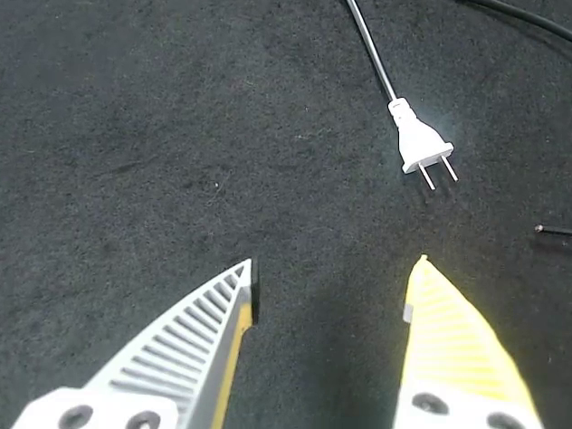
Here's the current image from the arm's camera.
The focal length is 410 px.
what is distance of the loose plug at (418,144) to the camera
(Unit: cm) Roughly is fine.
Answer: Roughly 20 cm
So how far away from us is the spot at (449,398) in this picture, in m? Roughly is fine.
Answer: Roughly 0.08 m
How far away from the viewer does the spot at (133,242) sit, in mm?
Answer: Roughly 189 mm
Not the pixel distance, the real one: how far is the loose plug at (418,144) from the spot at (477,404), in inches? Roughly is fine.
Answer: Roughly 6 in
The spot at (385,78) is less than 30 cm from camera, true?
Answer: Yes
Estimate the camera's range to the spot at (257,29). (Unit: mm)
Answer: Roughly 228 mm
